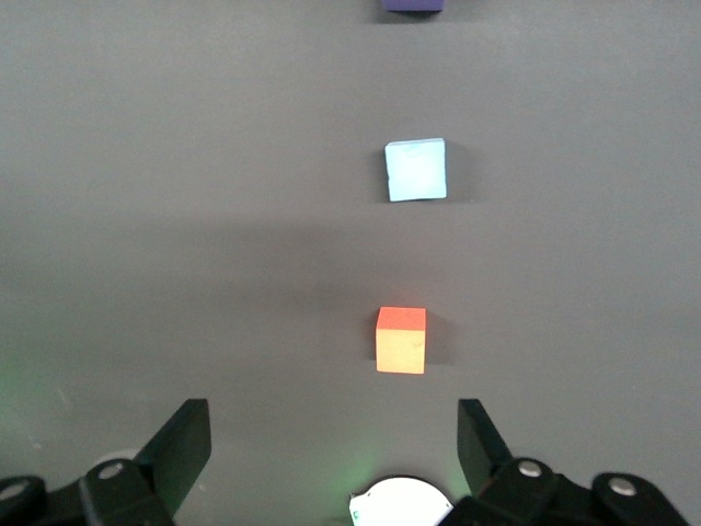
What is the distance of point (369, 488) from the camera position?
0.687 m

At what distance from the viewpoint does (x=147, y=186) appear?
56.5cm

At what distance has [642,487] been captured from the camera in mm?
94

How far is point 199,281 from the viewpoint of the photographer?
23.72 inches

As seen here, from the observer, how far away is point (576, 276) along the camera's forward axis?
20.43 inches

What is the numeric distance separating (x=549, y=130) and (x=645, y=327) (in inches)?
10.94

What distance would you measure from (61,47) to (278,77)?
0.916ft

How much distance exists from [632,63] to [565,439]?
0.489 m

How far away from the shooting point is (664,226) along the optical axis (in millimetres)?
484

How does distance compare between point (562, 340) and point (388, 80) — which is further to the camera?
point (562, 340)

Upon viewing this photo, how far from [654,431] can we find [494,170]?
1.402ft

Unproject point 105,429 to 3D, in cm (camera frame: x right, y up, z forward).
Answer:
(-43.5, -28.8, 73.7)

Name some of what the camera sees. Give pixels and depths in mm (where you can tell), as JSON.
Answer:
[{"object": "orange block", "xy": [402, 340], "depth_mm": 525}, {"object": "blue block", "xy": [416, 169], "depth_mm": 450}, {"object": "purple block", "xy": [413, 6]}]

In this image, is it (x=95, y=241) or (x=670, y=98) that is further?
(x=95, y=241)

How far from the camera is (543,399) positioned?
584 mm

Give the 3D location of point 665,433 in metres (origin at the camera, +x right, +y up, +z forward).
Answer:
(0.426, -0.230, 0.573)

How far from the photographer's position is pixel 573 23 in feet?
1.412

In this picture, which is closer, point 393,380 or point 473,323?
point 473,323
